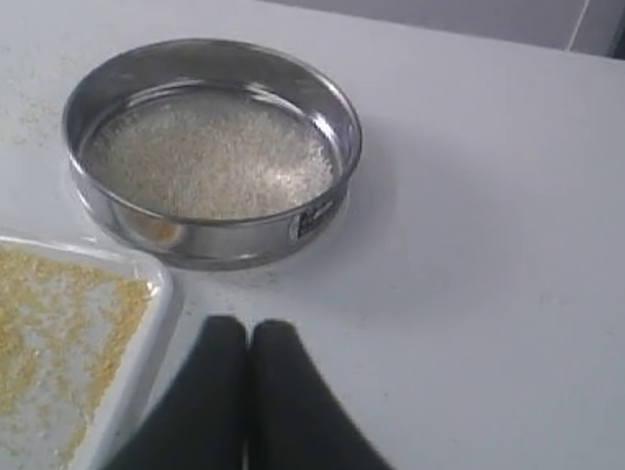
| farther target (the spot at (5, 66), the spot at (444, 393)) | spot at (5, 66) |
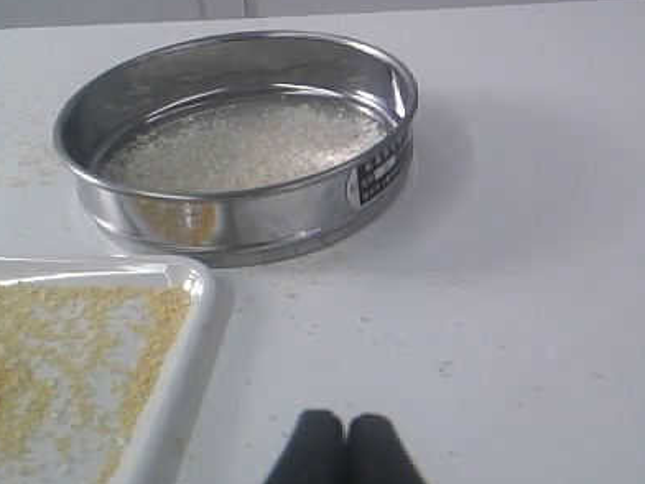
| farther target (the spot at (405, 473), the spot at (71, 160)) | spot at (71, 160) |
